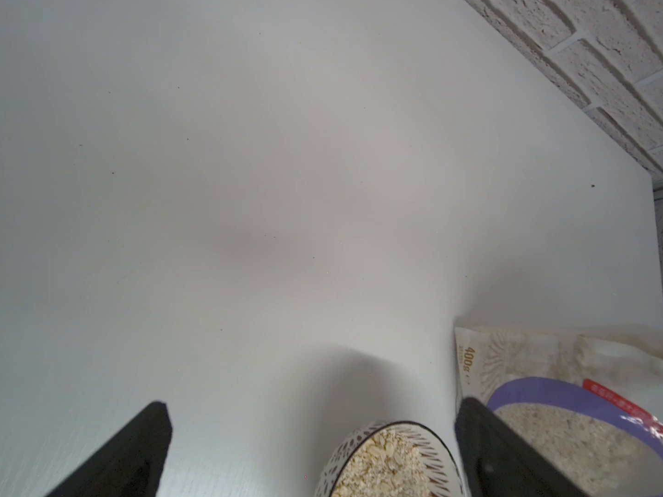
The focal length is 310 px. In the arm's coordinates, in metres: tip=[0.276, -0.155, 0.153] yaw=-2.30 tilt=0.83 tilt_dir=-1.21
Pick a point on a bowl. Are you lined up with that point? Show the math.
Bowl: pixel (441, 472)
Where the gripper would land if lowered vertically: (227, 354)
Offset right in the picture ≈ 0.146 m
Offset up in the picture ≈ -0.078 m
Picture right, in the arm's axes = (cos(yaw), sin(yaw)) = (cos(-2.30), sin(-2.30)) = (-0.666, -0.746)
Picture up, in the arm's axes = (-sin(yaw), cos(yaw)) = (0.746, -0.666)
Move = offset right × picture right + offset up × picture up = 0.146 × (-0.666, -0.746) + (-0.078) × (0.746, -0.666) = (-0.155, -0.057) m
New position = tip + move = (0.276, -0.155) + (-0.155, -0.057) = (0.121, -0.212) m
Length of the move = √((-0.155)² + (-0.057)²) = 0.165 m
Lined up (within 0.02 m)? 0.165 ≥ 0.02, so no
